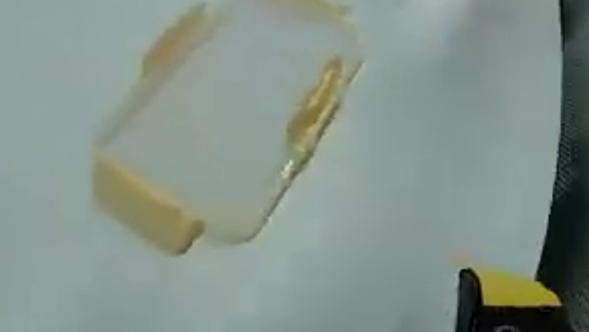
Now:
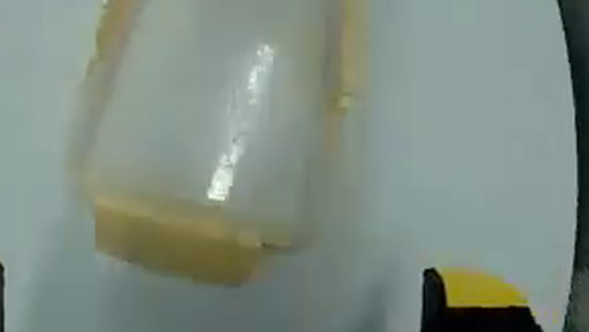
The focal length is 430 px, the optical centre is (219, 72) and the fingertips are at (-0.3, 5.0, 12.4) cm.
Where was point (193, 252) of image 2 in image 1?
[150, 215]
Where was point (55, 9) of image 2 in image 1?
[127, 44]
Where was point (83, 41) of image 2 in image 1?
[134, 68]
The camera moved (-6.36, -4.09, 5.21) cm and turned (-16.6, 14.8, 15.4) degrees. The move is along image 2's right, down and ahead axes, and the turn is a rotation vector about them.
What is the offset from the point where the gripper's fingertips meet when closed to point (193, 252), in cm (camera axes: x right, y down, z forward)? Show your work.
In image 1: (150, 215)
Lens distortion: small
Without the rotation = (150, 215) rotated by (16.6, -14.8, -15.4) degrees = (62, 119)
Shift in y = 119 - 252 = -133 px
Pixels from centre = 119 - 72 = 47 px
Depth = (focal length * move down - pixels from centre * move ahead) / shift = (430 * (-4.09) - 47 * 5.21) / (-133) = (-1758.7 - 244.87) / (-133) = -2003.57 / (-133) = 15.1 cm
Right of the camera ≈ -1.0 cm
Down from the camera ≈ 6.7 cm
Offset = (right, down, depth) - fingertips = (-1.0, 6.7, 15.1) - (-0.3, 5.0, 12.4) = (-0.7, 1.7, 2.7) cm
If I closed now, would that point be between the fingertips? no
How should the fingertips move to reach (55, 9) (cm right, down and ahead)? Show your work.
In image 1: (127, 44)
Lens distortion: too large to triangulate
Estimated depth ≈ 20.2 cm
Right of the camera ≈ -8.2 cm
Down from the camera ≈ -3.2 cm
Offset = (right, down, depth) - fingertips = (-8.2, -3.2, 20.2) - (-0.3, 5.0, 12.4) = (-7.9, -8.2, 7.8) cm
If I closed now, would that point be between the fingertips? no
